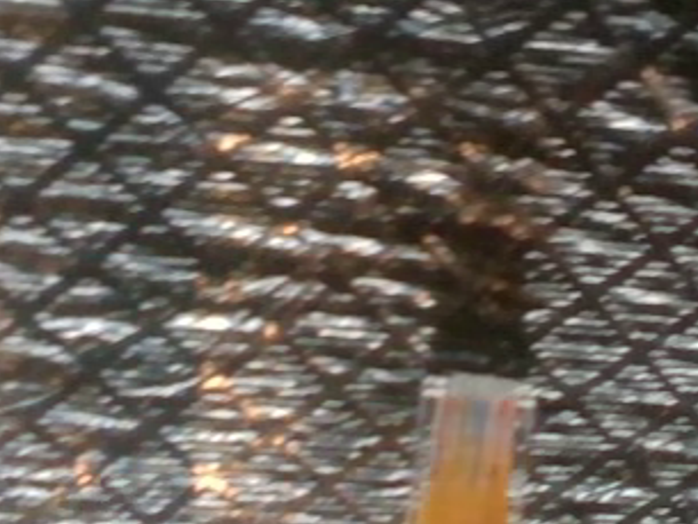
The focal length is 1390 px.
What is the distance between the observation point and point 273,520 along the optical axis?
0.508 ft

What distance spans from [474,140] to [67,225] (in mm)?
41

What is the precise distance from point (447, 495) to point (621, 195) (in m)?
0.034

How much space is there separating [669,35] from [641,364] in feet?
0.118

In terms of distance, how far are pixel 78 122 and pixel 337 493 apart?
0.049 metres

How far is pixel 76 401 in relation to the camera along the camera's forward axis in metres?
0.148

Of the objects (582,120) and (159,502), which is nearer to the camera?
(582,120)

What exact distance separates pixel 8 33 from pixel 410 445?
0.058m

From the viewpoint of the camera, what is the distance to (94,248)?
0.460 ft

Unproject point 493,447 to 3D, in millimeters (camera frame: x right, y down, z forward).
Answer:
(15, 19, 140)

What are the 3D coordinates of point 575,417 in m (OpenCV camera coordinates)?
(0.024, 0.017, 0.149)

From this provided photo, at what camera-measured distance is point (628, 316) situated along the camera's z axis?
0.143m

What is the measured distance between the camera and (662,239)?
139mm

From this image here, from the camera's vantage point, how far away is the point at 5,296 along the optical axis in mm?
143

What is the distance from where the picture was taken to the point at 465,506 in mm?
137

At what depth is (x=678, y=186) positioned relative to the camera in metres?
0.136

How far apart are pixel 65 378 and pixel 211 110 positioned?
0.034 metres

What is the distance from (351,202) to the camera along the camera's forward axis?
0.451ft

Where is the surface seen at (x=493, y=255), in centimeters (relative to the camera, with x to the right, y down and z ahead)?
(1.4, -0.1, 14.0)
